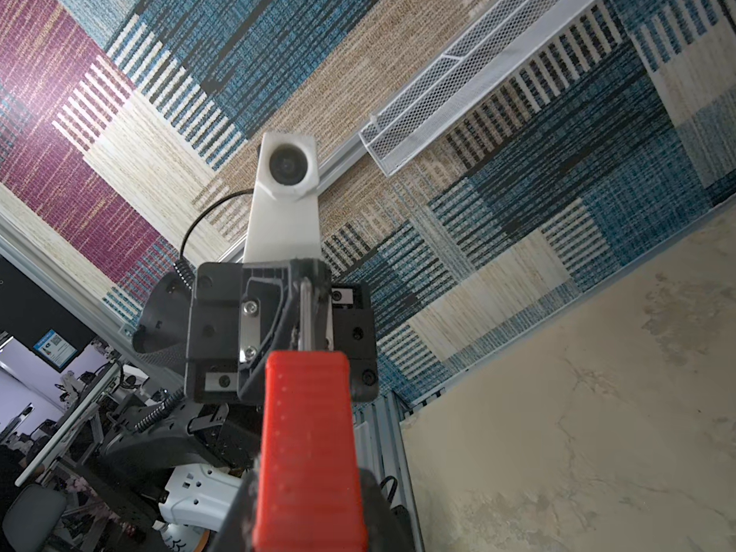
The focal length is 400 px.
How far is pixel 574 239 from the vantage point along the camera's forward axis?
69.0 cm

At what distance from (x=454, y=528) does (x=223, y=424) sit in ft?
1.24

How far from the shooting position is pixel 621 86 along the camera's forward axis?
0.60 meters

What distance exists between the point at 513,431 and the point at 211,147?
57.1 centimetres

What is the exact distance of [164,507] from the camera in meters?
0.43

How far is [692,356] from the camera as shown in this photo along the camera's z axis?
50.8 centimetres

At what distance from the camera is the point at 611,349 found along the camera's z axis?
57.3 cm

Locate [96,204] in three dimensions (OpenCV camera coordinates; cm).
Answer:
(-43.9, -10.9, 58.1)

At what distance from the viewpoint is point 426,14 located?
53.4 cm

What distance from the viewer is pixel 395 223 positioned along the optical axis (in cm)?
65.3

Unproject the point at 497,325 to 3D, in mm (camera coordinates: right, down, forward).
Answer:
(221, 81, 745)

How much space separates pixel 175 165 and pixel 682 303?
2.314 feet

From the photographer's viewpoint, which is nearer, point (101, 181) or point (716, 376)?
point (716, 376)

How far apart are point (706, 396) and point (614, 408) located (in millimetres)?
82

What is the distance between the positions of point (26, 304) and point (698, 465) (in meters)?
1.01

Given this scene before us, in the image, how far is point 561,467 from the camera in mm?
508

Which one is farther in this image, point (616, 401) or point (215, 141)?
point (215, 141)

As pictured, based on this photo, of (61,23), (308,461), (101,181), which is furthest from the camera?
(101,181)

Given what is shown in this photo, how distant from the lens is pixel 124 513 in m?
0.43

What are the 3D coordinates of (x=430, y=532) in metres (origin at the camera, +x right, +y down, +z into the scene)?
(0.078, 0.317, 0.548)

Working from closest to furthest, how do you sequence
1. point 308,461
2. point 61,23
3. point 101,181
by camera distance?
point 308,461, point 61,23, point 101,181

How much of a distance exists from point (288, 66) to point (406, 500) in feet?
2.00

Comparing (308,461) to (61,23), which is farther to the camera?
(61,23)
